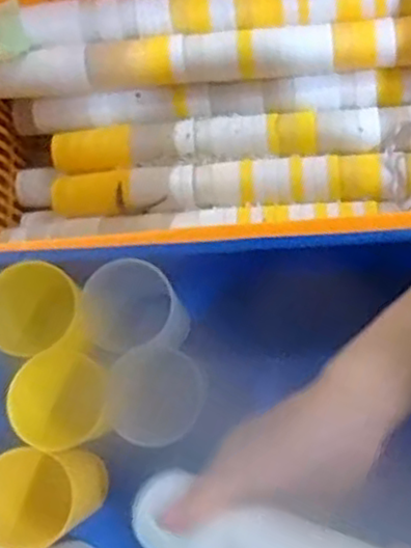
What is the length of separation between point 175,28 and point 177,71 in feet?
0.176

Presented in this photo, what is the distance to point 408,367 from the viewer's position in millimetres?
388

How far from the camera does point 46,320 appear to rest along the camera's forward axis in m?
0.506

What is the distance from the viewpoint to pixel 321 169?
0.885 metres

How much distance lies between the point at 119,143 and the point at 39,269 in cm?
46.7

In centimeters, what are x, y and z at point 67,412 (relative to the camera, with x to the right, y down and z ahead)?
(-8.8, 9.0, 49.3)

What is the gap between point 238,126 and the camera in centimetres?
91.6

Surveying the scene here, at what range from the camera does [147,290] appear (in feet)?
1.633

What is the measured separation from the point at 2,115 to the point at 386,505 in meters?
0.779

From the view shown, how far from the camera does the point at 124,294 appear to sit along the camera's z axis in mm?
496

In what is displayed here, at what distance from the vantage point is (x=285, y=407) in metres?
0.401

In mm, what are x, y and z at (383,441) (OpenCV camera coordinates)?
(97, 90, 386)

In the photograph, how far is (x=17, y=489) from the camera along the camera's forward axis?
0.550m

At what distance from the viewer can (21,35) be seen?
92.6 cm

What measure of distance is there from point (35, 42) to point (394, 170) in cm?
48.3

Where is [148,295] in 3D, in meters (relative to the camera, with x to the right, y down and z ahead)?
(-0.037, 0.013, 0.498)
